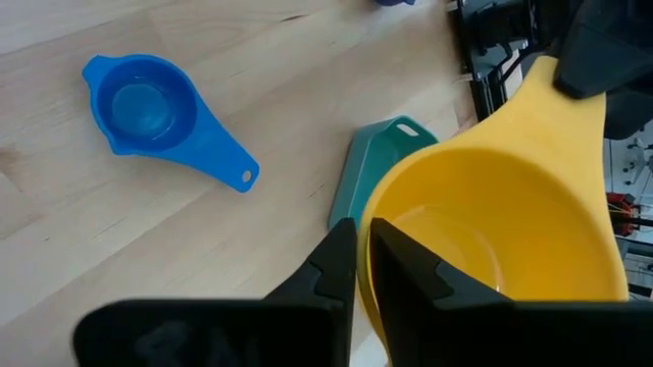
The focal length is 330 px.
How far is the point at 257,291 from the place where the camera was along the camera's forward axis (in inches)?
12.58

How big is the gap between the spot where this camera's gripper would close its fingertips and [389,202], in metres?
0.02

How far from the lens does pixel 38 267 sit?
0.696 ft

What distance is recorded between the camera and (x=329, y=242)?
8.7 cm

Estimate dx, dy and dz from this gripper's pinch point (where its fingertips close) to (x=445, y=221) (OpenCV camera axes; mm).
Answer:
(40, -3, 30)

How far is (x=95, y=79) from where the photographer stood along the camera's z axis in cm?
19.7

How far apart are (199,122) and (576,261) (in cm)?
22.7

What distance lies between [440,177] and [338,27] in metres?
0.28

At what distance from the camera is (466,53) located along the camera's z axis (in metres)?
0.51

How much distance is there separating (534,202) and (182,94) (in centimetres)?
22.2

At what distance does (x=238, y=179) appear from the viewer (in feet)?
0.88

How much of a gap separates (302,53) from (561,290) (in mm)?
290

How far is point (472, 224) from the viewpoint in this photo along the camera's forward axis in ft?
0.46

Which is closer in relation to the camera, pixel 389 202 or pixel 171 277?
pixel 389 202

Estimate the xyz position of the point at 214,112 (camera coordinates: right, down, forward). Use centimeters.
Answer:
(-9.3, -6.1, 27.8)

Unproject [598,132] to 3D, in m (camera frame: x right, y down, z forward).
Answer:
(0.109, -0.021, 0.131)

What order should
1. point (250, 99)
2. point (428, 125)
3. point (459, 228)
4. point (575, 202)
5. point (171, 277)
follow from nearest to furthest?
point (575, 202)
point (459, 228)
point (171, 277)
point (250, 99)
point (428, 125)

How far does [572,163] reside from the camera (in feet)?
0.41

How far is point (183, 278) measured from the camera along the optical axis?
27.3cm

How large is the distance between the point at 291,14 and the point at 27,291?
30.0 centimetres

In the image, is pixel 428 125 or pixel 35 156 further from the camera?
pixel 428 125

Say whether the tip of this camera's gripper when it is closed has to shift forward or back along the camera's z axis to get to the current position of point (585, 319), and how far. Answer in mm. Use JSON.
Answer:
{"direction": "back", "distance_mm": 75}

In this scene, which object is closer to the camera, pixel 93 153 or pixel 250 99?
pixel 93 153

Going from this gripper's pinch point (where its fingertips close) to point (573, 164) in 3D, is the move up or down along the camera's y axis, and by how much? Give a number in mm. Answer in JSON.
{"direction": "up", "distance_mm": 26}

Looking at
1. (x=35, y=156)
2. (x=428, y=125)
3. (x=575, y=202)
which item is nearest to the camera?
(x=575, y=202)

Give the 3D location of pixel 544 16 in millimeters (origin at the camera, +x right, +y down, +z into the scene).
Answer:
(290, -223, 435)

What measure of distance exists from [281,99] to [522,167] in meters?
0.24
